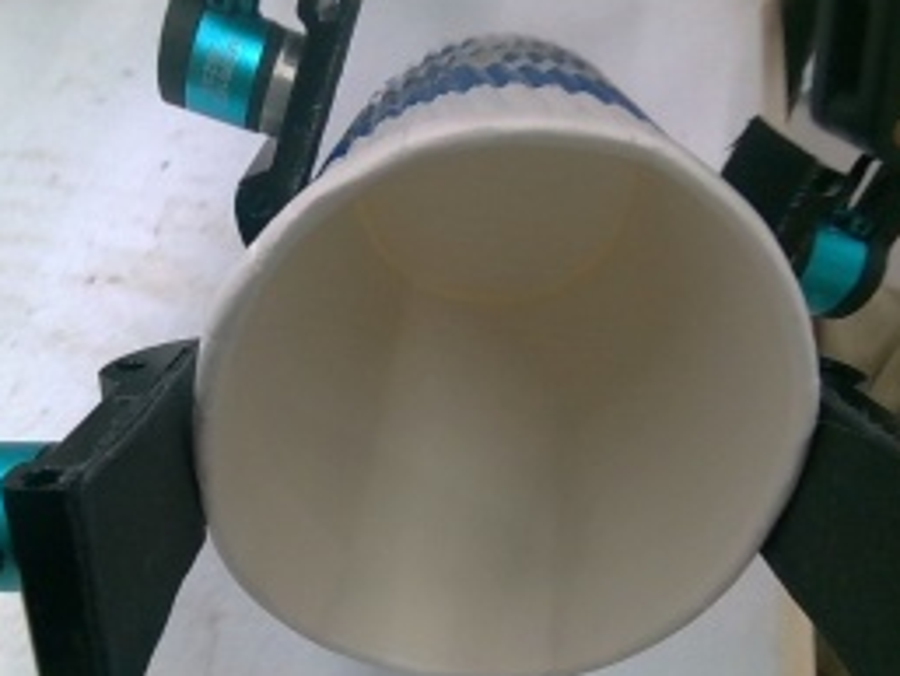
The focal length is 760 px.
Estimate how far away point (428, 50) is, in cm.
27.7
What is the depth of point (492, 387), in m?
0.138
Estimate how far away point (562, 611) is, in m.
0.099
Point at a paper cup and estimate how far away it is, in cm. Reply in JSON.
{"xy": [502, 436], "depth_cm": 12.8}
